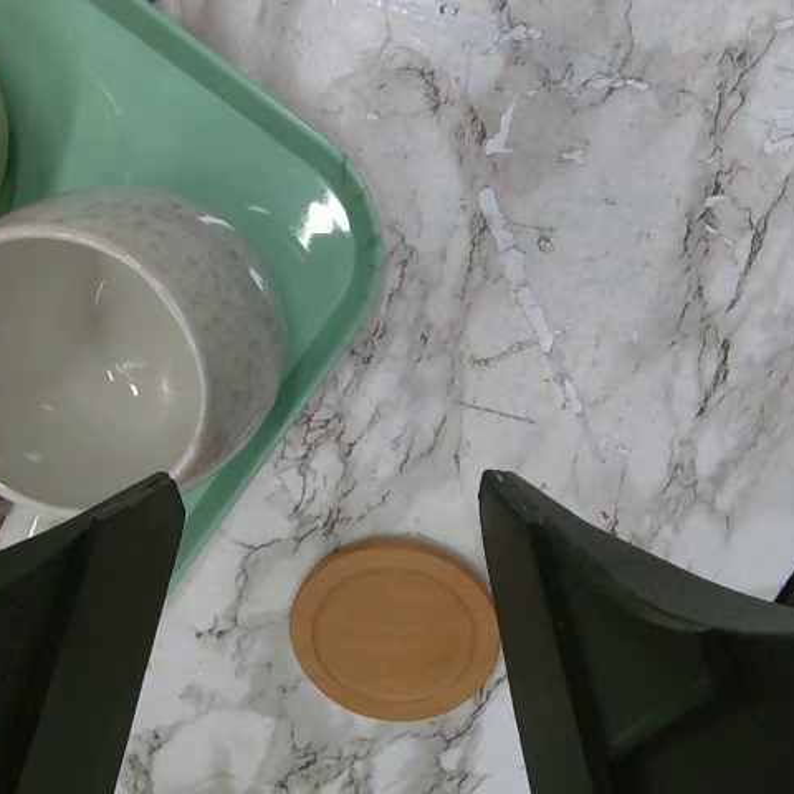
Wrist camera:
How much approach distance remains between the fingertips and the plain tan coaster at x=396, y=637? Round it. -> 0.02 metres
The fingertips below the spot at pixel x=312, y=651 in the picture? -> no
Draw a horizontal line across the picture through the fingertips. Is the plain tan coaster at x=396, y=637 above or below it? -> below
